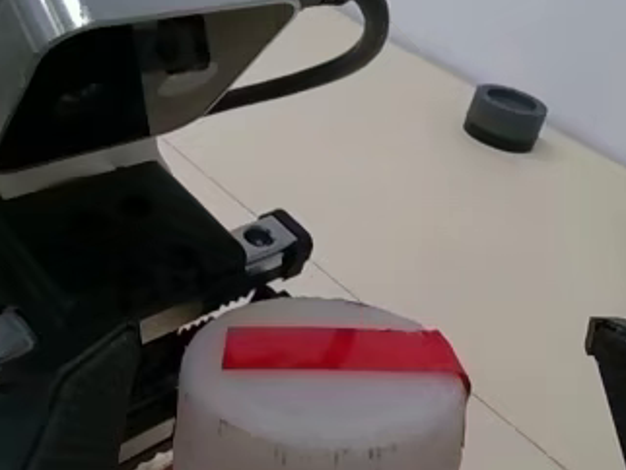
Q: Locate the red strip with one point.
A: (345, 354)
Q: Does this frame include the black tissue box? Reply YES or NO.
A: NO
